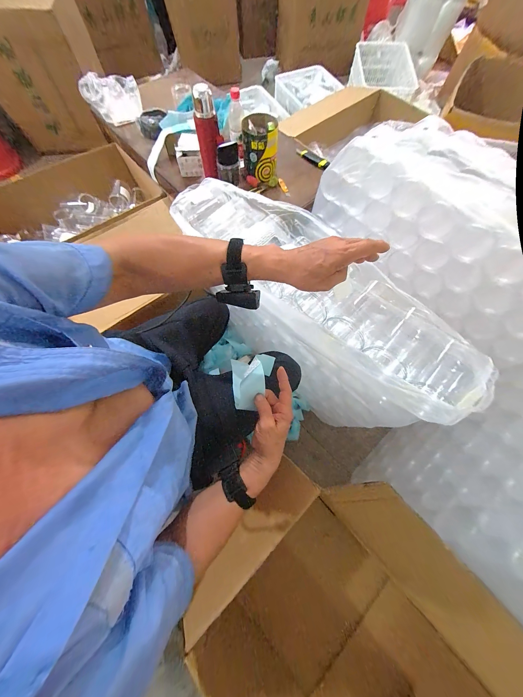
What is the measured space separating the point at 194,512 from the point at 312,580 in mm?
899

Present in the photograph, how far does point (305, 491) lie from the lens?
62.5 cm

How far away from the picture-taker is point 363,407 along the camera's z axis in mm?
581

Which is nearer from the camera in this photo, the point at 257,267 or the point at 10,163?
the point at 257,267

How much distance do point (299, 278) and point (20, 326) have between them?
320mm

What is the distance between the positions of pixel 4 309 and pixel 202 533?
1.337 feet

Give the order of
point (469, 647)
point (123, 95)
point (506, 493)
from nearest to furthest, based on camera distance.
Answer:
point (506, 493) < point (469, 647) < point (123, 95)

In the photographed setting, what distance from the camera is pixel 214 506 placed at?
0.393 metres

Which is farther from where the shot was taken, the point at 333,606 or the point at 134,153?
the point at 134,153

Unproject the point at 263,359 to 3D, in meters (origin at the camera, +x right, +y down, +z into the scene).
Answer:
(0.005, 0.028, 0.573)

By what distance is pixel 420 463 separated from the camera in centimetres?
68.0

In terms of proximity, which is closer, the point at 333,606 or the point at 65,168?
the point at 333,606

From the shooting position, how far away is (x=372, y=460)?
0.904 metres

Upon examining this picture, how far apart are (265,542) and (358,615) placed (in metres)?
0.564

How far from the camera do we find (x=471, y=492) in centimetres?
48.1

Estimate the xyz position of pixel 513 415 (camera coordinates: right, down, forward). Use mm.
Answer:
(648, 173, 579)

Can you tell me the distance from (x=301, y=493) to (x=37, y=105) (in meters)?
2.578

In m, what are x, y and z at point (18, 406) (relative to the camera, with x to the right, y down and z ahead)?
(-0.196, 0.047, 0.182)

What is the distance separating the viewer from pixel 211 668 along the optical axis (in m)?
0.863

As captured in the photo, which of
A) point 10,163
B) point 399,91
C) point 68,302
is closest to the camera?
point 68,302

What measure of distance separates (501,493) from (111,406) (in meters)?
0.717

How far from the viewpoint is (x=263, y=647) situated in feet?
2.804

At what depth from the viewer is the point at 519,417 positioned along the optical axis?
1.817 ft
